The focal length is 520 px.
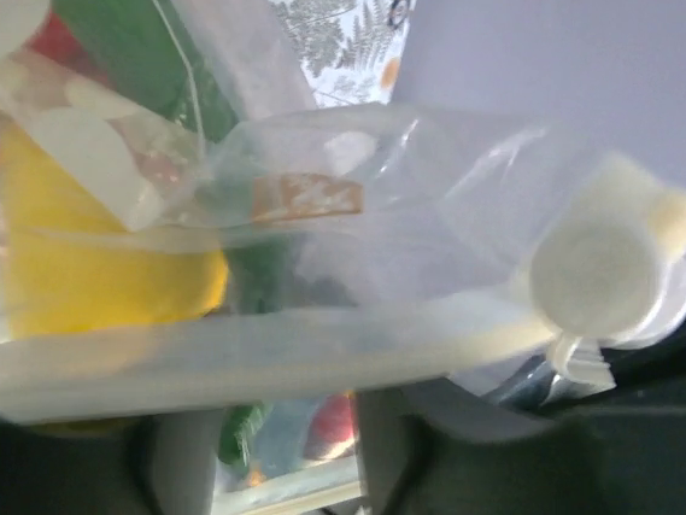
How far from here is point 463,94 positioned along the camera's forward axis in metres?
0.684

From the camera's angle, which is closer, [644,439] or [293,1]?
[644,439]

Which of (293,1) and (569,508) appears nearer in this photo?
(569,508)

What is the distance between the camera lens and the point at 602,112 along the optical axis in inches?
24.16

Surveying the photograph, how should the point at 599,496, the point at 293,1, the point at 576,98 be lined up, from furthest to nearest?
the point at 576,98, the point at 293,1, the point at 599,496

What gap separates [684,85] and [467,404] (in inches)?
24.31

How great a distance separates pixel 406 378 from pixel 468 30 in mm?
639

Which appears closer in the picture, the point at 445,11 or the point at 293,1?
the point at 293,1

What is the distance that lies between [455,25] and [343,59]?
19.6cm

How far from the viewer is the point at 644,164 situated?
0.618 meters

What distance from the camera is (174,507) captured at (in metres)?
0.077

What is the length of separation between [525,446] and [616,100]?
65.6 cm

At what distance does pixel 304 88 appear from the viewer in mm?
498

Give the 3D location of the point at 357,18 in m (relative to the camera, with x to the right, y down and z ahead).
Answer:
(0.013, -0.239, 0.518)

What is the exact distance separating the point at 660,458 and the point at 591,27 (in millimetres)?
650

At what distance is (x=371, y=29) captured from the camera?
1.823 ft

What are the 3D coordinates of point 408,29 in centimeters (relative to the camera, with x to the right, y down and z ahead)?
(8.2, -29.5, 67.5)

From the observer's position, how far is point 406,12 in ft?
1.981

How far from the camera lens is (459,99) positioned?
0.690 metres

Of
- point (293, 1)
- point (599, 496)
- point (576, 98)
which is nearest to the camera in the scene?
point (599, 496)

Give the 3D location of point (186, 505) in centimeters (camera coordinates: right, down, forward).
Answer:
(-2.6, 4.2, 8.5)

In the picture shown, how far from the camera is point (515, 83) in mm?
645

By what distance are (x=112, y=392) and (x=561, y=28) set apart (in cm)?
64.3
